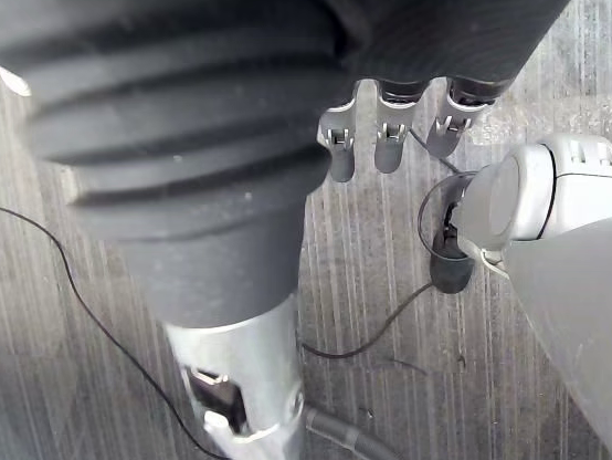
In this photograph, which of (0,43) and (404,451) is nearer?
(0,43)

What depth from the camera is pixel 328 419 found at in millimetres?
682

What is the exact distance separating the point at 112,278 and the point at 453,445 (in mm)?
772

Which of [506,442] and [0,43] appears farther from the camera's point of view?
[506,442]

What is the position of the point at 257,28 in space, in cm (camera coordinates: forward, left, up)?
(4.5, 0.6, 2.6)

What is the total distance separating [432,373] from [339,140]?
60.5 centimetres

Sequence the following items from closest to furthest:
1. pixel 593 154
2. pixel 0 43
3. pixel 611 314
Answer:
pixel 0 43 < pixel 611 314 < pixel 593 154

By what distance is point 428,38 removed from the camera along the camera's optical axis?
7.5 centimetres

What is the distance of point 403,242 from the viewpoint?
2.021 ft

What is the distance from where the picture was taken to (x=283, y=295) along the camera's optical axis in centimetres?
6.0

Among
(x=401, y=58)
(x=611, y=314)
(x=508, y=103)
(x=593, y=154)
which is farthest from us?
(x=508, y=103)

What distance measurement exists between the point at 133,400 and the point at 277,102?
0.886 metres

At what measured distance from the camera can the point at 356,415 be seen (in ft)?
2.231

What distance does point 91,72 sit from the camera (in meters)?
0.041

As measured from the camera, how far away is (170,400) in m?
0.723

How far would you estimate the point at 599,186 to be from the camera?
219 millimetres

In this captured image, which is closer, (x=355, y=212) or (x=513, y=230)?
(x=513, y=230)

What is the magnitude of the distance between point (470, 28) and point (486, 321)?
0.650 meters

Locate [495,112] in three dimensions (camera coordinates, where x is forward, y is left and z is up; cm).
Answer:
(56.8, -32.4, 20.1)

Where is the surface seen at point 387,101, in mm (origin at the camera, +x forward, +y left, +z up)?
(145, -35, 56)

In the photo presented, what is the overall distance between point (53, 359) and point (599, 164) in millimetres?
1012

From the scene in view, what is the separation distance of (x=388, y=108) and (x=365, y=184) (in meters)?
0.467

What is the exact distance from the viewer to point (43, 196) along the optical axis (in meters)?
0.717
